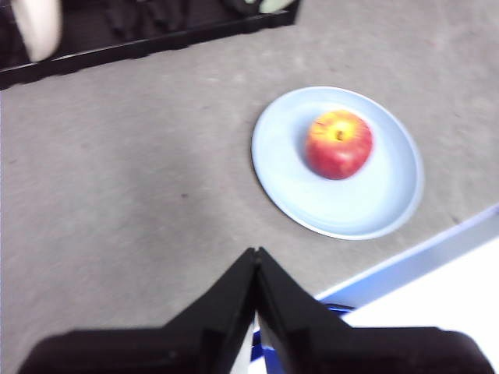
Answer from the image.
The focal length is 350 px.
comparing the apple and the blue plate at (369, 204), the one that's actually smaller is the apple.
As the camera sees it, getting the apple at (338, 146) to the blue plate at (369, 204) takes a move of 0.042 metres to the right, 0.064 metres down and 0.028 metres forward.
